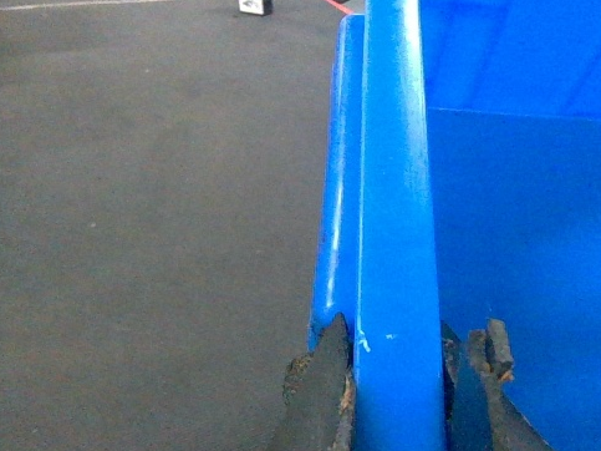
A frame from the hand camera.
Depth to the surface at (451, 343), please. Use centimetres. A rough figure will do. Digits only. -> 9
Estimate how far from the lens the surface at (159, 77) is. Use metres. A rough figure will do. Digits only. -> 0.92
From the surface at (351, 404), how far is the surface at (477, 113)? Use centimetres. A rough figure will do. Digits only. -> 26
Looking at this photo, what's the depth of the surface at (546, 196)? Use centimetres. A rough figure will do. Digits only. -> 28
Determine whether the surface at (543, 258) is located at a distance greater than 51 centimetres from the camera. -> No
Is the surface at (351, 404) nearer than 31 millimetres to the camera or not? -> No
